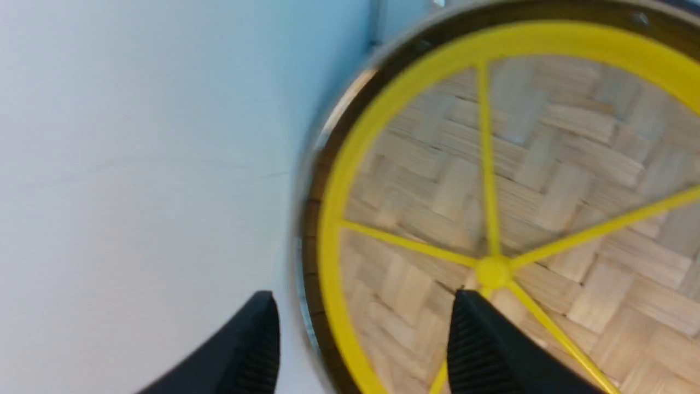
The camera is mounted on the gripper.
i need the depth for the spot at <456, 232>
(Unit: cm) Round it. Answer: The depth is 27 centimeters.
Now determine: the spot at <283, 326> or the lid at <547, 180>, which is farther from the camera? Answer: My answer is the spot at <283, 326>.
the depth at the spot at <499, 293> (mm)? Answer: Roughly 256 millimeters.
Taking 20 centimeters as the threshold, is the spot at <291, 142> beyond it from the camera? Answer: Yes
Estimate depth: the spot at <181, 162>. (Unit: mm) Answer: Estimated at 235 millimeters.
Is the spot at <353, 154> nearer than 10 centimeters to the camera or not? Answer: No
